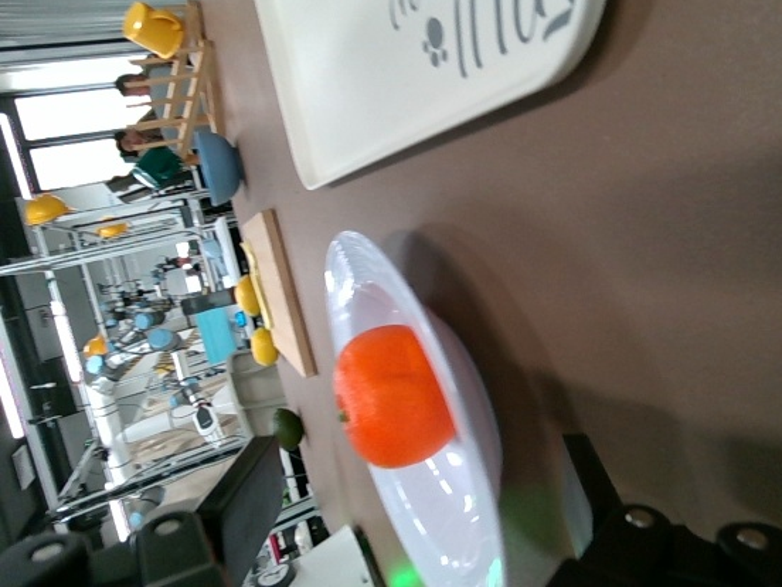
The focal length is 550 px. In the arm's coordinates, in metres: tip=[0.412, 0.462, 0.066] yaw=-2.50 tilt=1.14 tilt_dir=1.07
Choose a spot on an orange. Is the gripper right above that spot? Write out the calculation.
Orange: pixel (394, 416)
Spot straight below the gripper: (587, 380)
Gap right in the image ≈ -0.079 m
Gap up in the image ≈ -0.067 m
Image right, in the arm's axes = (cos(yaw), sin(yaw)) = (cos(-2.50), sin(-2.50)) = (-0.801, -0.598)
Image up, in the arm's axes = (-sin(yaw), cos(yaw)) = (0.598, -0.801)
Move = gap right * image right + gap up * image up = -0.079 * (-0.801, -0.598) + (-0.067) * (0.598, -0.801) = (0.023, 0.101) m
New position = tip + move = (0.412, 0.462) + (0.023, 0.101) = (0.435, 0.563) m
Distance to move = sqrt(0.023^2 + 0.101^2) = 0.104 m
Lined up (within 0.02 m)? 0.104 >= 0.02, so no
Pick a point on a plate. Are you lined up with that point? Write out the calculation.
Plate: pixel (439, 501)
Spot straight below the gripper: (587, 380)
Gap right in the image ≈ -0.090 m
Gap up in the image ≈ -0.160 m
Image right, in the arm's axes = (cos(yaw), sin(yaw)) = (cos(-2.50), sin(-2.50)) = (-0.801, -0.598)
Image up, in the arm's axes = (-sin(yaw), cos(yaw)) = (0.598, -0.801)
Move = gap right * image right + gap up * image up = -0.090 * (-0.801, -0.598) + (-0.160) * (0.598, -0.801) = (-0.024, 0.182) m
New position = tip + move = (0.412, 0.462) + (-0.024, 0.182) = (0.388, 0.644) m
Distance to move = sqrt((-0.024)^2 + 0.182^2) = 0.184 m
Lined up (within 0.02 m)? 0.184 >= 0.02, so no
